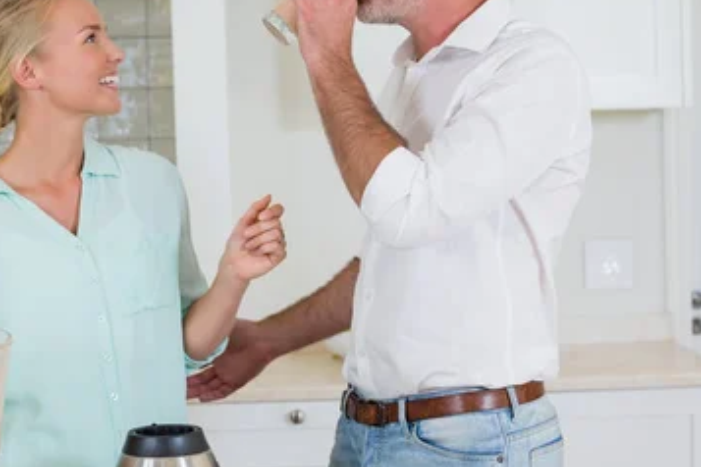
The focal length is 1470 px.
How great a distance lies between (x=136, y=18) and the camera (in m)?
3.97

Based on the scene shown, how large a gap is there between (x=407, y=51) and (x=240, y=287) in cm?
48

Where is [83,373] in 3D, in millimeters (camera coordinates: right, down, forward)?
(-407, 214, 2228)

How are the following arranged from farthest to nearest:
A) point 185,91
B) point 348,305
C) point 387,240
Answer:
point 185,91 > point 348,305 > point 387,240

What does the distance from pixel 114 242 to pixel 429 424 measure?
563mm

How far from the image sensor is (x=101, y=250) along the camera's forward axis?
2.26 meters

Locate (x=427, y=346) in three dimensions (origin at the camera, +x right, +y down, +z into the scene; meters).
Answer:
(0.11, 0.17, 2.17)

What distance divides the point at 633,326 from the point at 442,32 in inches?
75.1

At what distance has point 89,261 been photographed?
7.36 ft

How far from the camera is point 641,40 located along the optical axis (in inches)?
141

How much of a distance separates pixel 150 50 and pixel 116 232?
177cm

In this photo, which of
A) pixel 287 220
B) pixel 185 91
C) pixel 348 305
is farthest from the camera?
pixel 287 220

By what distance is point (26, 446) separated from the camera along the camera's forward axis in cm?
222

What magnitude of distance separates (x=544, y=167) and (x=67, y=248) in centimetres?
73

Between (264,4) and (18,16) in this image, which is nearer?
(18,16)

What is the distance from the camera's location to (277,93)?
3.97m

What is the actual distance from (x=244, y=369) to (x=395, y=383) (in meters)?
0.49

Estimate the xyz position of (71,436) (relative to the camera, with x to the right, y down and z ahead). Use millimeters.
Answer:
(-426, 310, 2235)

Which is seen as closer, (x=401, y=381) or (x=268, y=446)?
(x=401, y=381)

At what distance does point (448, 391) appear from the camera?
2.17 m

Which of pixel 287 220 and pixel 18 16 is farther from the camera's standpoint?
pixel 287 220

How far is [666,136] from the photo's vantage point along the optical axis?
158 inches

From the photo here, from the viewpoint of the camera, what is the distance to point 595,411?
11.3 ft
